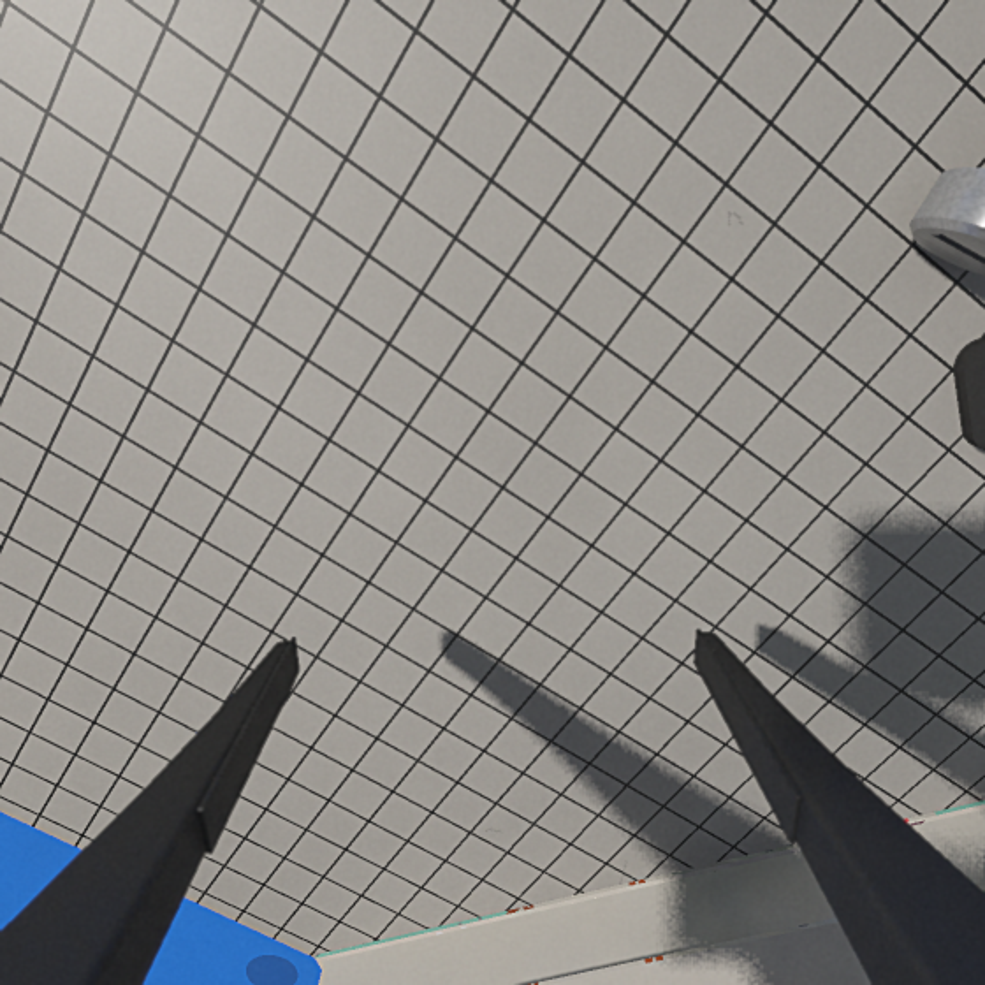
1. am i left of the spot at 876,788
Yes.
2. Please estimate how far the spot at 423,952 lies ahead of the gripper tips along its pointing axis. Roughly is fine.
0.03 m.
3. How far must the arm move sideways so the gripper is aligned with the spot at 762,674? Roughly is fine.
0.06 m to the right.
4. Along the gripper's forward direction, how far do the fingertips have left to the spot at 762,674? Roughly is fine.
0.03 m.
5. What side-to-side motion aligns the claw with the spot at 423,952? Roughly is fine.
0.02 m to the left.
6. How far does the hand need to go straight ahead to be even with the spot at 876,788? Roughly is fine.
0.03 m.
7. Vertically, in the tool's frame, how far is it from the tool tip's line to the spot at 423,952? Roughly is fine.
0.11 m down.
